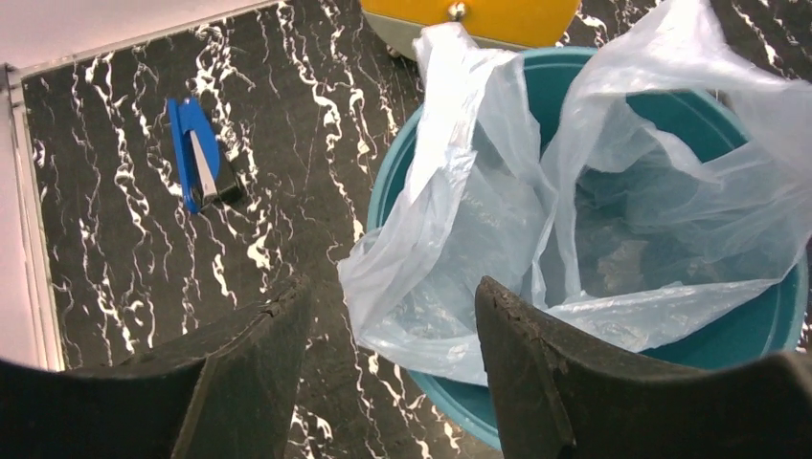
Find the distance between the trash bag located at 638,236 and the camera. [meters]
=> 0.286
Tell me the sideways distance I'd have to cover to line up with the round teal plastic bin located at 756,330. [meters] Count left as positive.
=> -0.209
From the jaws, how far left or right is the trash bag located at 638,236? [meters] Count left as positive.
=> -0.169
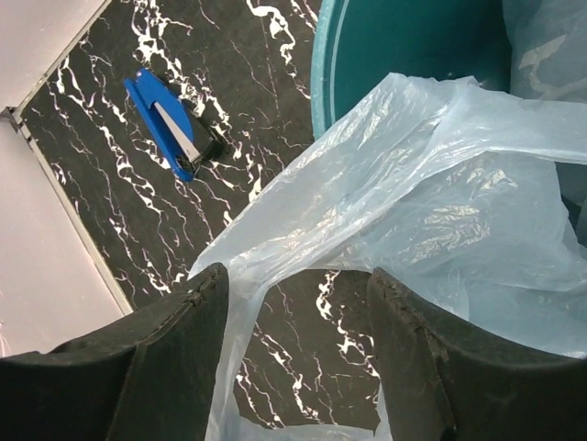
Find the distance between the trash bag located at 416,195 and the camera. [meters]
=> 0.148
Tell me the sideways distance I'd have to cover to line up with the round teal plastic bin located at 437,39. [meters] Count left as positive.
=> -0.084
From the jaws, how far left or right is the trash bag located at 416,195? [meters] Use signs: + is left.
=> -0.045
